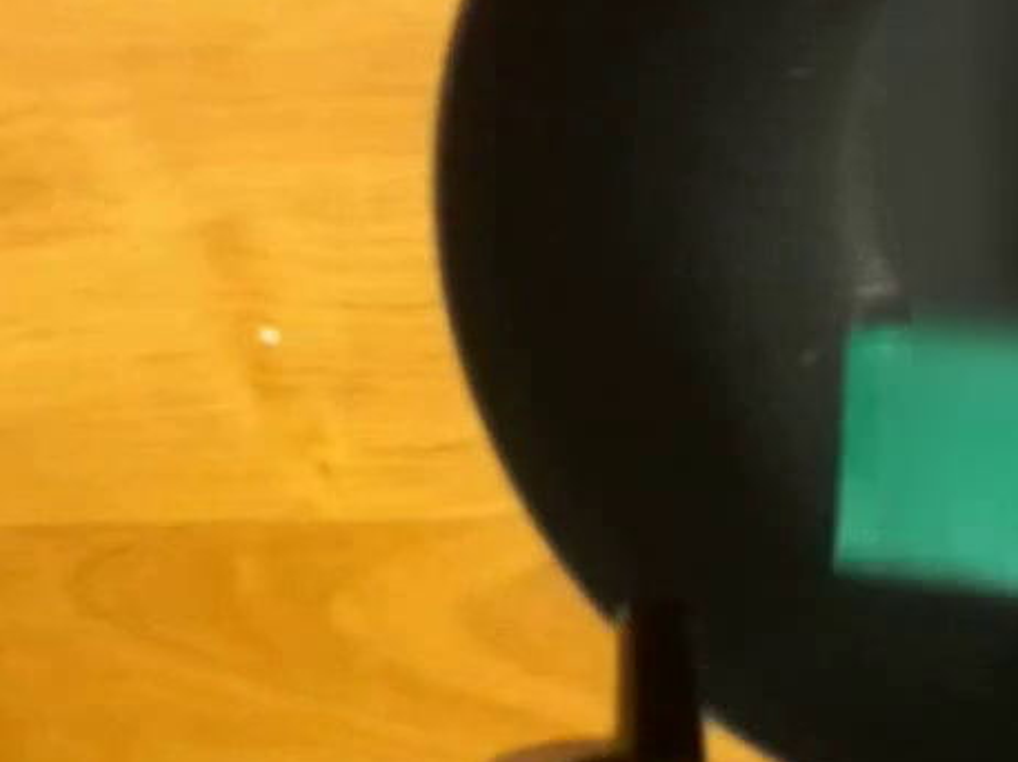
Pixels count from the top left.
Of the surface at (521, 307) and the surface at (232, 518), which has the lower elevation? the surface at (232, 518)
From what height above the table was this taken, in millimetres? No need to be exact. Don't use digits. two hundred forty-seven millimetres
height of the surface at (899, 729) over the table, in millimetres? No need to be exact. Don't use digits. forty-three millimetres
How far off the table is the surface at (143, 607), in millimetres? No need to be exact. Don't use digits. zero millimetres
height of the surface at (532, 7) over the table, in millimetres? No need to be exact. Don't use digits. forty millimetres
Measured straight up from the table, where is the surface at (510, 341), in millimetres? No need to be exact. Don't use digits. forty-five millimetres
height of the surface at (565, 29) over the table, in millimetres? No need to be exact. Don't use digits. thirty-five millimetres
